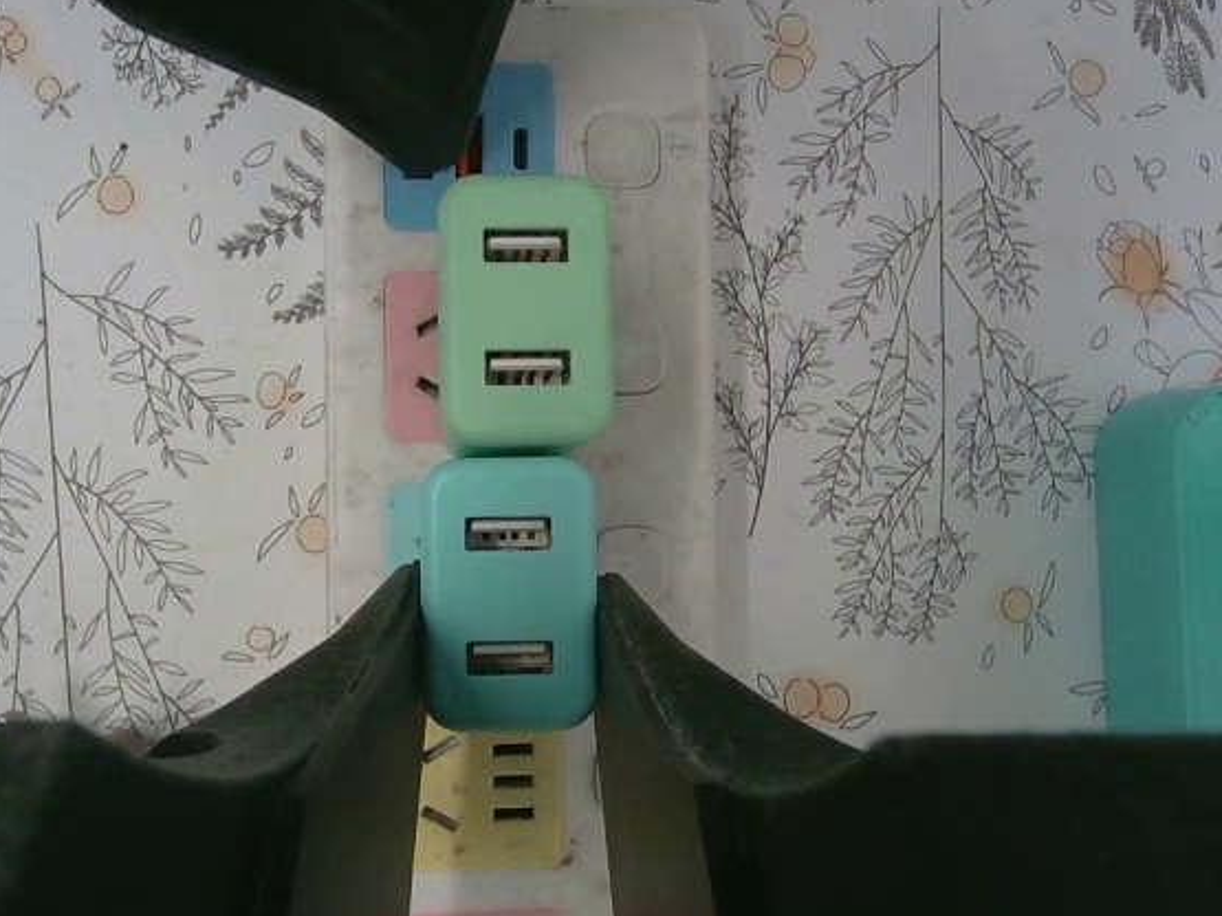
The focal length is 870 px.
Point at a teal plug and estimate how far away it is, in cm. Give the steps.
Position in the image: (509, 531)
Edges: (508, 459), (508, 729)
Apparent size = 729 − 459 = 270 px
Real size ≈ 3.9 cm
Distance = focal length × real size ÷ apparent size = 870 × 3.9 ÷ 270 = 12.6 cm
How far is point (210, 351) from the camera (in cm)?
19.6
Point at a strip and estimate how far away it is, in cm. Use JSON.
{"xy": [661, 285], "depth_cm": 17.4}
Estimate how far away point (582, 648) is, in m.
0.126
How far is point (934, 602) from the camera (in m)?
0.209
